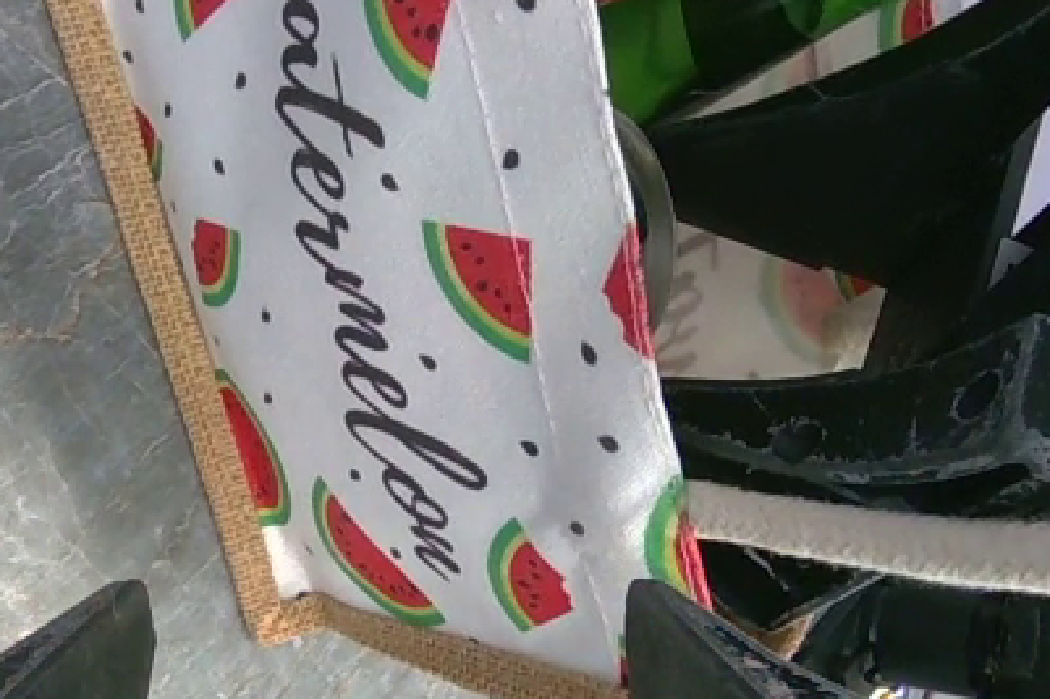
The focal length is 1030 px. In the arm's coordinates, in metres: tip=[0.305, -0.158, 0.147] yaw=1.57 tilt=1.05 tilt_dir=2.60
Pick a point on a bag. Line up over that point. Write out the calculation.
Bag: at (339, 82)
Where the gripper would land: (8, 522)
Offset right in the picture ≈ 0.026 m
Offset up in the picture ≈ 0.088 m
Picture right, in the arm's axes = (cos(yaw), sin(yaw)) = (cos(1.57), sin(1.57)) = (0.001, 1.000)
Picture up, in the arm's axes = (-sin(yaw), cos(yaw)) = (-1.000, 0.001)
Move = offset right × picture right + offset up × picture up = 0.026 × (0.001, 1.000) + 0.088 × (-1.000, 0.001) = (-0.088, 0.026) m
Goal = tip + move = (0.305, -0.158) + (-0.088, 0.026) = (0.217, -0.132) m
Length of the move = √((-0.088)² + 0.026²) = 0.092 m
Already lined up (within 0.02 m)? 0.092 ≥ 0.02, so no
